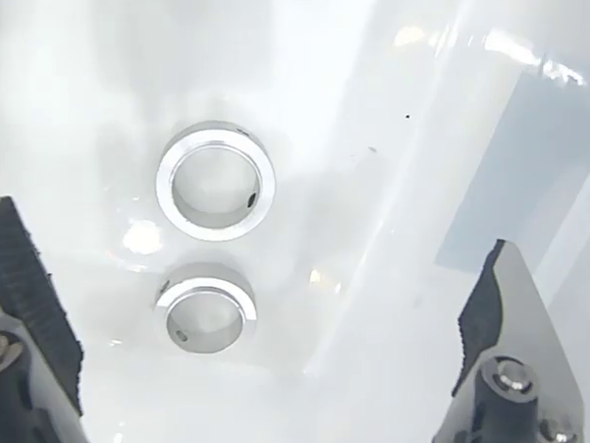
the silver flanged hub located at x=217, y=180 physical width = 0.049 m
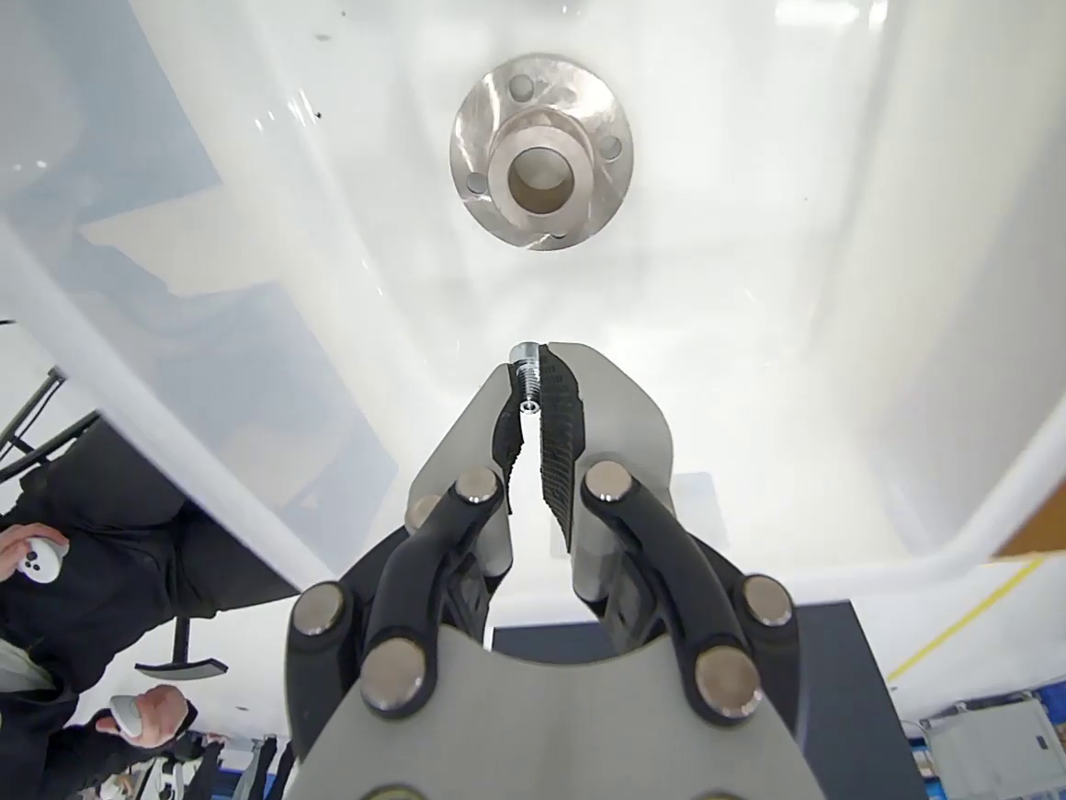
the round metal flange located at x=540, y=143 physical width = 0.055 m
